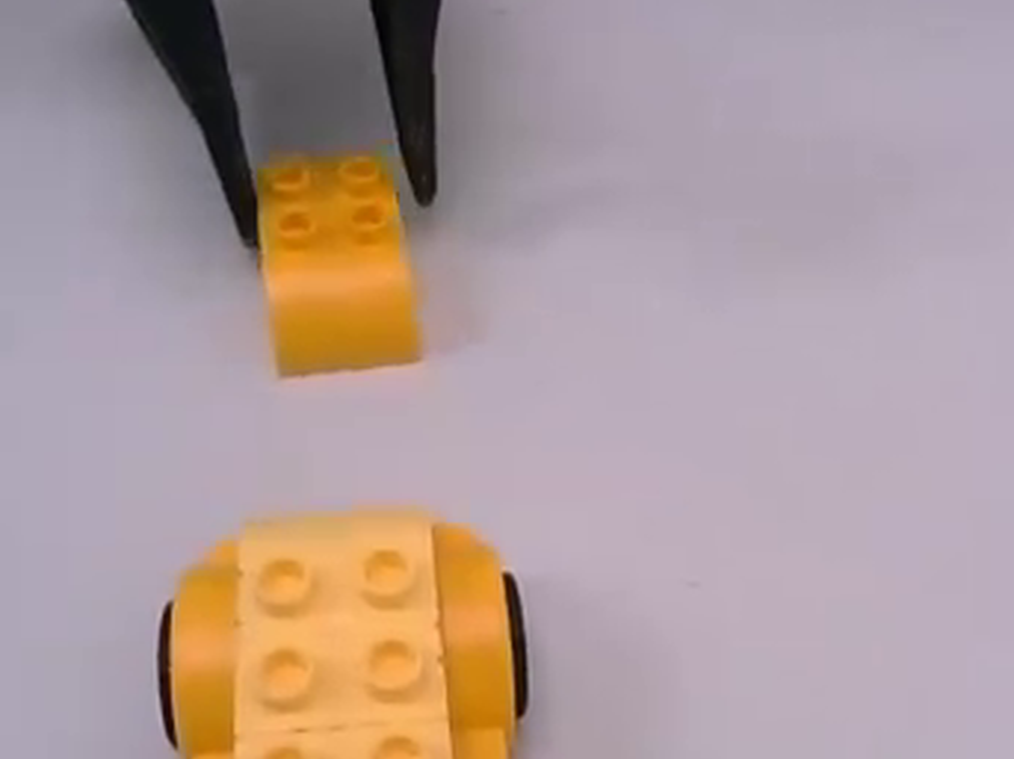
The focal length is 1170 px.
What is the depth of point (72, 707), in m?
0.212
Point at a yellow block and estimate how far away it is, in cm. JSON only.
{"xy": [338, 276], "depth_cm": 24.9}
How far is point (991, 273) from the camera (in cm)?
29.7
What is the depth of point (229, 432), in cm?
25.1
